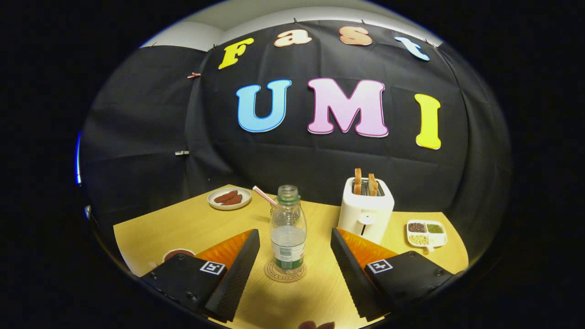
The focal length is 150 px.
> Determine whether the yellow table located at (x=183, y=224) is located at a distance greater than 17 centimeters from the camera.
yes
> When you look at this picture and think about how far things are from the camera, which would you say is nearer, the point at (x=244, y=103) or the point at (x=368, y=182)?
Of the two, the point at (x=244, y=103) and the point at (x=368, y=182), the one nearest the camera is the point at (x=368, y=182).
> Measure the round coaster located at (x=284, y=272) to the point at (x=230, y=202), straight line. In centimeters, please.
Measured in 3D, the distance from the round coaster located at (x=284, y=272) to the point at (x=230, y=202) is 43.8 centimeters.
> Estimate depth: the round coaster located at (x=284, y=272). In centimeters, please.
The round coaster located at (x=284, y=272) lies at roughly 21.1 centimeters from the camera.
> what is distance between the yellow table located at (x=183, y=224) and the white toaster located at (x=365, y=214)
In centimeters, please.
The yellow table located at (x=183, y=224) and the white toaster located at (x=365, y=214) sit about 55.3 centimeters from each other.
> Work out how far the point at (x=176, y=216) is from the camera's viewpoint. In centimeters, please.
From the lens, the point at (x=176, y=216) is about 40.4 centimeters away.
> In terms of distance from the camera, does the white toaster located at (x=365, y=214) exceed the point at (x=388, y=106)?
no
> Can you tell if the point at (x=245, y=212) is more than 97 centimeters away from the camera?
no
